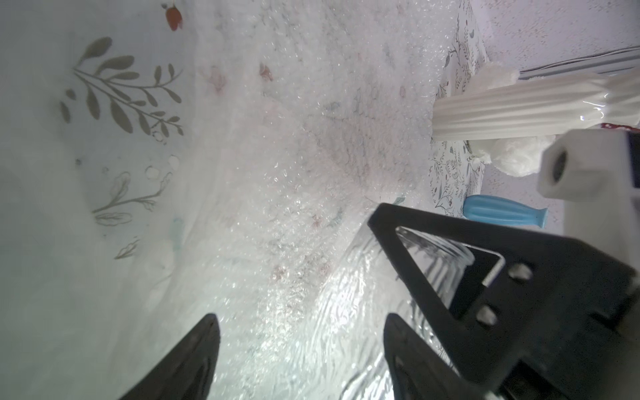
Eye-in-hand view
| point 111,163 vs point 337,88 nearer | Point 111,163. |
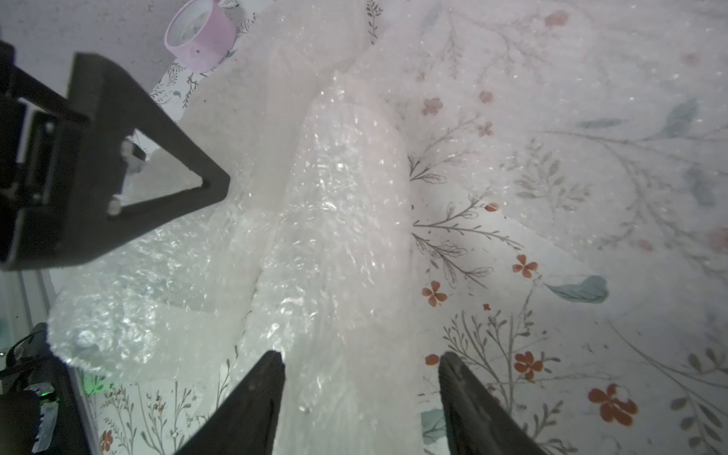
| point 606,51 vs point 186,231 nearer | Point 186,231. |
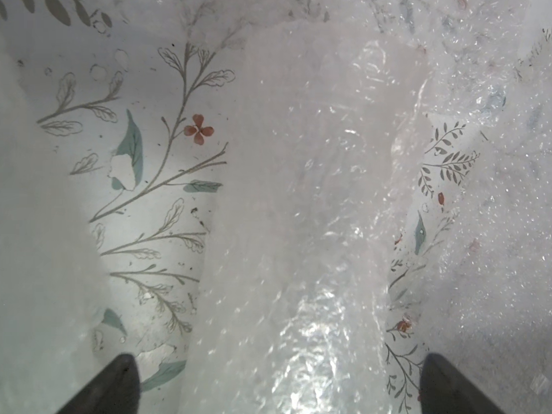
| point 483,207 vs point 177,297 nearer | Point 177,297. |
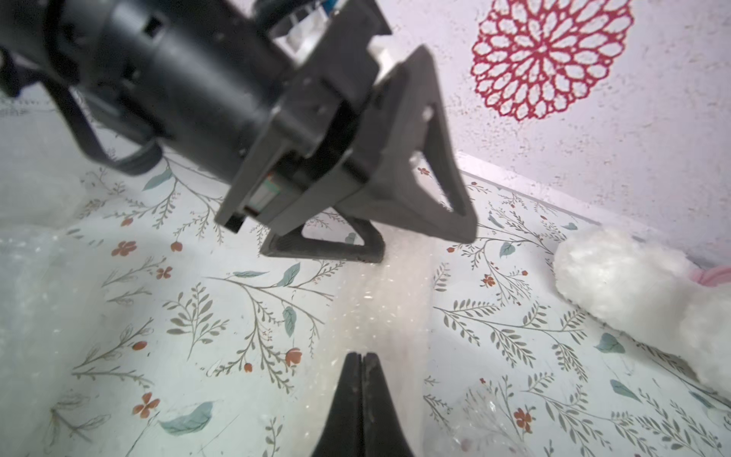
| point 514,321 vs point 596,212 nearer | Point 514,321. |
